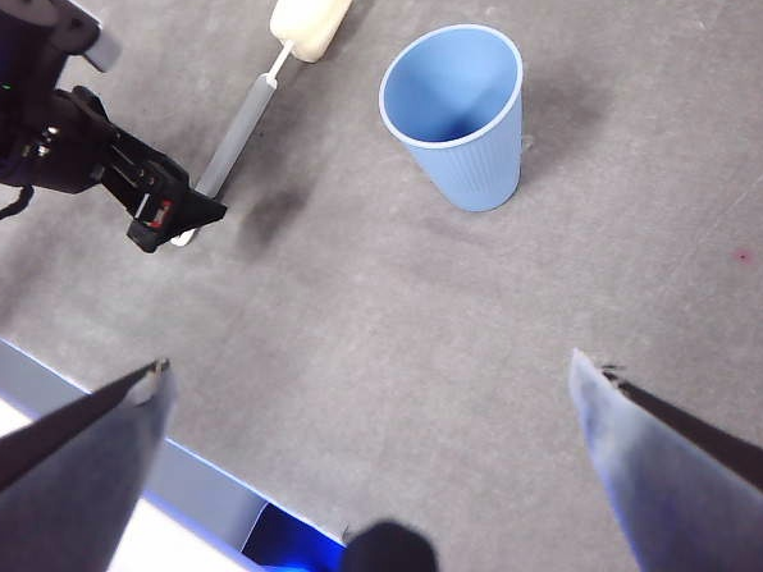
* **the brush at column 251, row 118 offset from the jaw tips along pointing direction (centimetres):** 40.2
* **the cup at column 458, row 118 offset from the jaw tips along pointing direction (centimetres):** 29.5
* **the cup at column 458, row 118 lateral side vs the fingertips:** right
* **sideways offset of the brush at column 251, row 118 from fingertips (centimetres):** left 11.0
